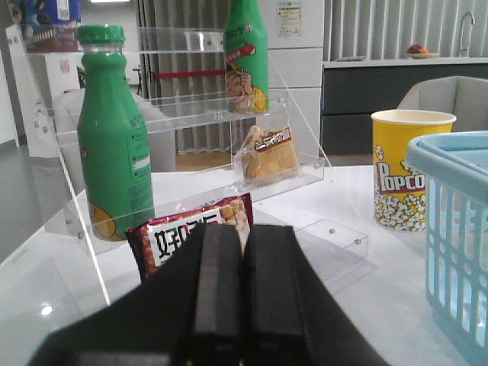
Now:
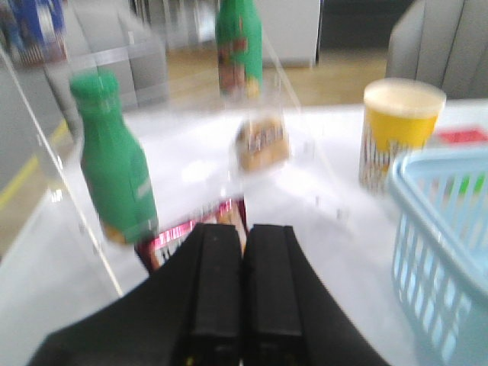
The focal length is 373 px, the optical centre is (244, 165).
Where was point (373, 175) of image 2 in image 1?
[390, 205]
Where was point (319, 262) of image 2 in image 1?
[339, 285]
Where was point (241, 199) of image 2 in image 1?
[247, 193]
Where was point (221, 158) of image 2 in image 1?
hidden
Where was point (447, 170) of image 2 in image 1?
[470, 154]
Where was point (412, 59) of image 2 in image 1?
hidden
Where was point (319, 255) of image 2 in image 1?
[337, 278]
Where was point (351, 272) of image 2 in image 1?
[377, 294]
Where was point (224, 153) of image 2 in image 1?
hidden
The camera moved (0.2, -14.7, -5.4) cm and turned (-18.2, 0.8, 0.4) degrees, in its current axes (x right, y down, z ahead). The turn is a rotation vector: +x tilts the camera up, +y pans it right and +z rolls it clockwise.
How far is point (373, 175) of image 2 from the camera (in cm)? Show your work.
In image 1: (390, 205)
Lens distortion: small
With the camera's turn undone = (390, 205) rotated by (18.2, -0.8, -0.4) degrees = (386, 84)
Parallax in y = 84 - 175 = -91 px
Pixels from centre = 84 - 165 = -81 px
Depth = (focal length * move down - pixels from centre * move ahead) / parallax = (373 * (-14.7) - (-81) * (-5.4)) / (-91) = (-5483.1 - 437.4) / (-91) = -5920.5 / (-91) = 65.1 cm
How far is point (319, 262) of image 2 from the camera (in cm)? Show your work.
In image 1: (339, 285)
Lens distortion: small
With the camera's turn undone = (339, 285) rotated by (18.2, -0.8, -0.4) degrees = (329, 162)
Parallax in y = 162 - 262 = -100 px
Pixels from centre = 162 - 165 = -3 px
Depth = (focal length * move down - pixels from centre * move ahead) / parallax = (373 * (-14.7) - (-3) * (-5.4)) / (-100) = (-5483.1 - 16.2) / (-100) = -5499.3 / (-100) = 55.0 cm
